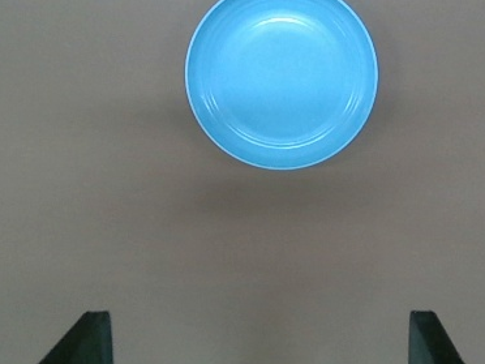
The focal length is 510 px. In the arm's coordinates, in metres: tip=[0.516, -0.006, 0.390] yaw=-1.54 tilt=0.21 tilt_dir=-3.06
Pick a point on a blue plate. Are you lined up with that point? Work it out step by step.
Blue plate: pixel (282, 73)
Going straight down, the gripper lands at: (279, 82)
Gap right in the image ≈ 0.004 m
Gap up in the image ≈ 0.010 m
Image right, in the arm's axes = (cos(yaw), sin(yaw)) = (cos(-1.54), sin(-1.54)) = (0.031, -1.000)
Image up, in the arm's axes = (-sin(yaw), cos(yaw)) = (1.000, 0.031)
Move = gap right × image right + gap up × image up = 0.004 × (0.031, -1.000) + 0.010 × (1.000, 0.031) = (0.010, -0.004) m
Goal = tip + move = (0.516, -0.006) + (0.010, -0.004) = (0.526, -0.010) m
Length of the move = √(0.010² + (-0.004)²) = 0.011 m
Lined up (within 0.02 m)? 0.011 < 0.02, so yes
